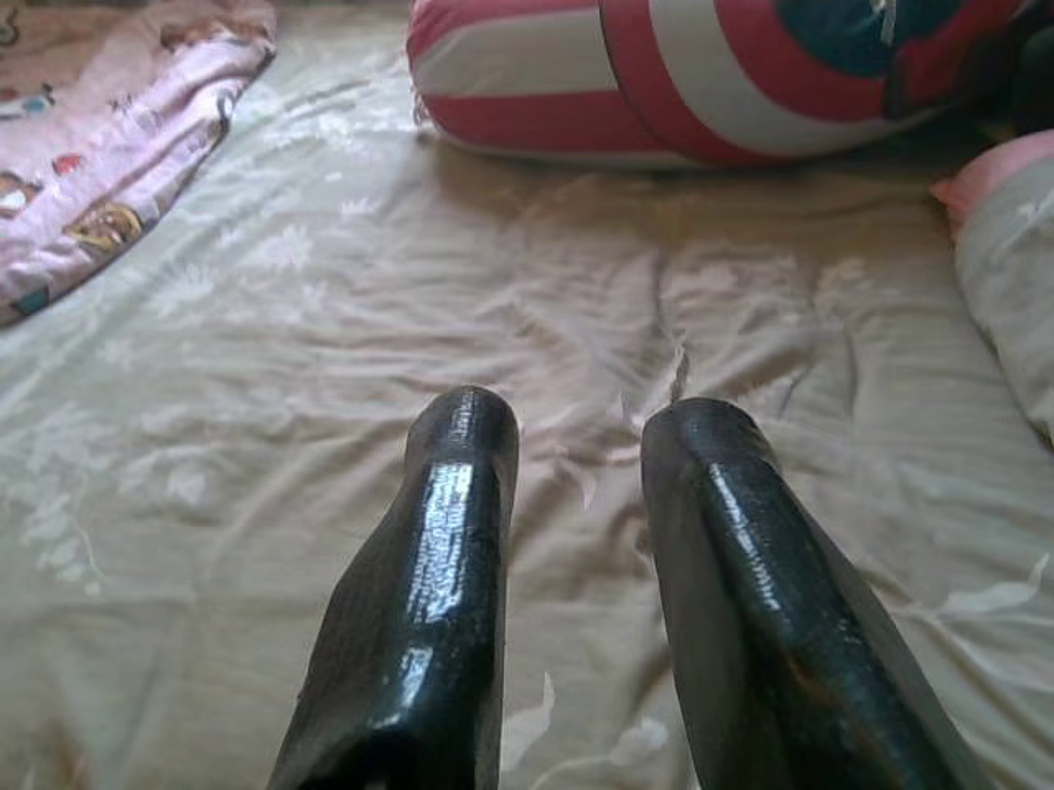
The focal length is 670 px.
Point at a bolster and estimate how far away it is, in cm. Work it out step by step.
Position in the image: (690, 83)
Edge pixels: (414, 83), (990, 83)
Span in pixels = 990 - 414 = 576 px
Real span ≈ 59.5 cm
Depth = focal length * real span / span in pixels = 670 * 59.5 / 576 = 69.2 cm
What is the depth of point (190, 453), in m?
0.479
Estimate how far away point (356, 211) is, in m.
0.734
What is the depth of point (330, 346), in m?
0.563
